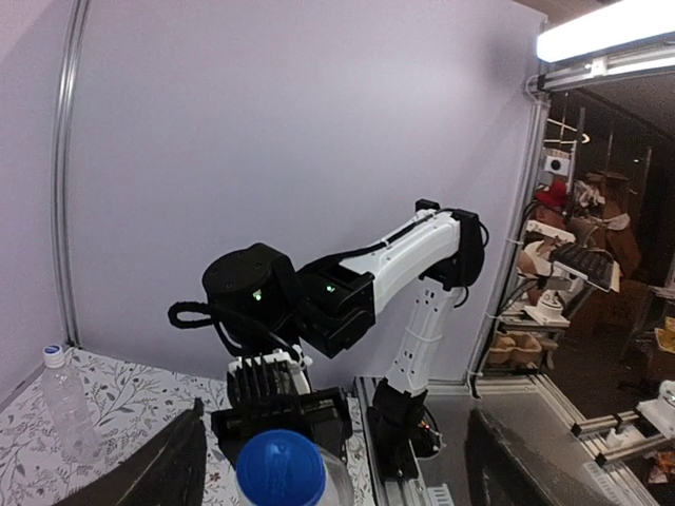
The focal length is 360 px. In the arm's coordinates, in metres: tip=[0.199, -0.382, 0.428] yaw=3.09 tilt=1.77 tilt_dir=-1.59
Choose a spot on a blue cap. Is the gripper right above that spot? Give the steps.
Blue cap: pixel (280, 464)
Going straight down, the gripper lands at: (324, 480)
Gap right in the picture ≈ -0.015 m
Gap up in the picture ≈ 0.003 m
Picture right, in the arm's axes = (cos(yaw), sin(yaw)) = (cos(3.09), sin(3.09)) = (-0.999, 0.052)
Picture up, in the arm's axes = (-sin(yaw), cos(yaw)) = (-0.052, -0.999)
Move = gap right * picture right + gap up * picture up = -0.015 * (-0.999, 0.052) + 0.003 * (-0.052, -0.999) = (0.015, -0.004) m
Target = tip + move = (0.199, -0.382) + (0.015, -0.004) = (0.214, -0.386) m
Distance to move = sqrt(0.015^2 + (-0.004)^2) = 0.016 m
Lined up (within 0.02 m)? 0.016 < 0.02, so yes
